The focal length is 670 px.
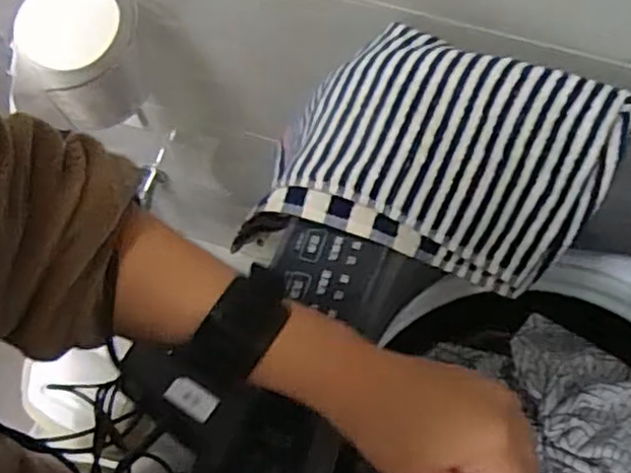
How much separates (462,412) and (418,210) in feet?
0.51

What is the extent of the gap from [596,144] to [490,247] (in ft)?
0.31

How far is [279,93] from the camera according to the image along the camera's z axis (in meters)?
0.70

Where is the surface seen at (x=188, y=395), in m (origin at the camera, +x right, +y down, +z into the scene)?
(-0.062, 0.078, 0.326)

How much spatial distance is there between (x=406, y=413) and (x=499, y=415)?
0.142 ft

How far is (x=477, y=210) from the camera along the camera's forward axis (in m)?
0.45

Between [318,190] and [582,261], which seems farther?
[582,261]

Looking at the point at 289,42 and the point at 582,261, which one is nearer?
the point at 582,261

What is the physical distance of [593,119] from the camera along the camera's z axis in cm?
44.2

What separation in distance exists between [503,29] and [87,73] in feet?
1.08

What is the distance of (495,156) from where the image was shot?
451 millimetres

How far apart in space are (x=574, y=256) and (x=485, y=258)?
0.434 feet

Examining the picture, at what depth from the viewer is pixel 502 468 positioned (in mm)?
325

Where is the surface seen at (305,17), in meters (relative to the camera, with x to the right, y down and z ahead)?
(-0.009, -0.186, 0.565)

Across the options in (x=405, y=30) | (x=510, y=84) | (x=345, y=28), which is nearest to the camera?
(x=510, y=84)

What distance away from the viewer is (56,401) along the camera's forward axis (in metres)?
0.98

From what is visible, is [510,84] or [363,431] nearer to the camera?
[363,431]

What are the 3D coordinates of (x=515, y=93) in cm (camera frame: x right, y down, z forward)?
(13.4, -9.6, 45.1)

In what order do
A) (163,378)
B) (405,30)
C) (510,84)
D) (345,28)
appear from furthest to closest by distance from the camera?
(345,28) > (405,30) > (510,84) > (163,378)

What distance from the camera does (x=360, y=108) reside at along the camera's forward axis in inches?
18.76

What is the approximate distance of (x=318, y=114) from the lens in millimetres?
499

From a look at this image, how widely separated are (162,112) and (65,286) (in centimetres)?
55.8

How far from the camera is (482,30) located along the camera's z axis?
1.687 feet
